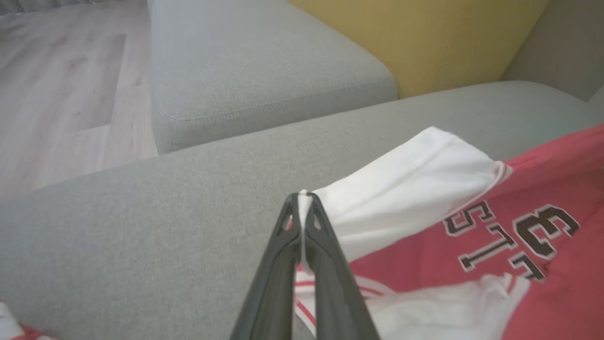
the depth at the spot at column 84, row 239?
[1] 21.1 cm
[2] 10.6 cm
1
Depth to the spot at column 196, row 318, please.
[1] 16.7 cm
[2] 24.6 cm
1
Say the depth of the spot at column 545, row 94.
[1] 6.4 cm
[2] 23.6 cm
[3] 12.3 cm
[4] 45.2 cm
4
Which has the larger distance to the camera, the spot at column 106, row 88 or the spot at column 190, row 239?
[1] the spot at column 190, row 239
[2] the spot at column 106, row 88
2
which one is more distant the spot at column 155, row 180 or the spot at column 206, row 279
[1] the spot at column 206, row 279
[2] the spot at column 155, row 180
2
